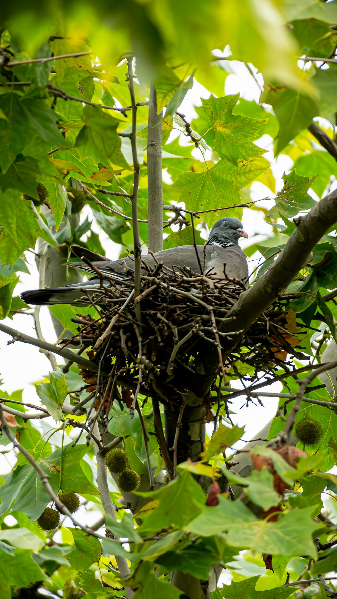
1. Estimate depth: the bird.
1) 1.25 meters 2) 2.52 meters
1
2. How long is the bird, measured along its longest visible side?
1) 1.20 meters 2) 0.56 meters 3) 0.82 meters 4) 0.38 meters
4
